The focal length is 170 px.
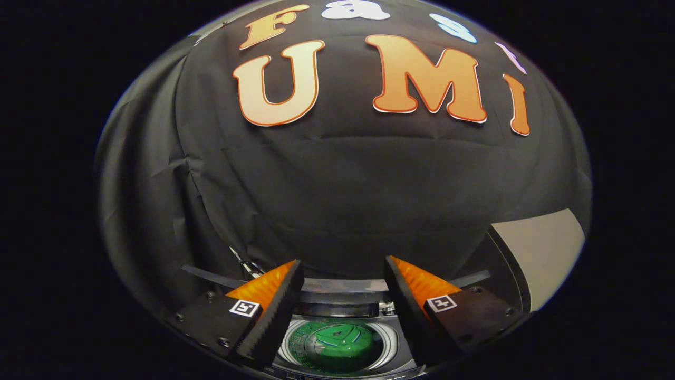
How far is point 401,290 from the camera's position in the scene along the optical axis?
3.53 inches

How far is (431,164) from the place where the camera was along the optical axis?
447 millimetres

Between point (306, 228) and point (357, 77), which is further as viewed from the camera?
point (306, 228)

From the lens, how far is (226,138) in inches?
18.86

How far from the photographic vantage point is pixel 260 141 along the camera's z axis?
18.75 inches

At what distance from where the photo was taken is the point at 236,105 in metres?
0.412

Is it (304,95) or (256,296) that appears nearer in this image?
(256,296)

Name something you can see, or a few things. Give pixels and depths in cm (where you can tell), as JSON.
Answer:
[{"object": "thin metal rod", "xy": [245, 264], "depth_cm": 70.7}, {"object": "green agitator", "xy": [340, 345]}, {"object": "washing machine", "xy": [338, 295]}, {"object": "pale grey panel", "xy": [543, 248]}]

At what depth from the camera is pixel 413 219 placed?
54.8 centimetres

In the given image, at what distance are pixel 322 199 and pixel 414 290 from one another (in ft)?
1.574

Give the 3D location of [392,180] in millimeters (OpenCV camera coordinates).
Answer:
(148, -40, 490)

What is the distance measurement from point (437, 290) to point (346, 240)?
568 millimetres

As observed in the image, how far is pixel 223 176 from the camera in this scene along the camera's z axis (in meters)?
0.537

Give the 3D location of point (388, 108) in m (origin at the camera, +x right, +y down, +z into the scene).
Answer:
(0.122, -0.252, 0.383)

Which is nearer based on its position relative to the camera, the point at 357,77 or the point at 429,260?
the point at 357,77

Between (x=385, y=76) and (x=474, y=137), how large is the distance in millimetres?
336

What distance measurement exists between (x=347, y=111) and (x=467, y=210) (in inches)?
22.33

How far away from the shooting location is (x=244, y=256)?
0.663m
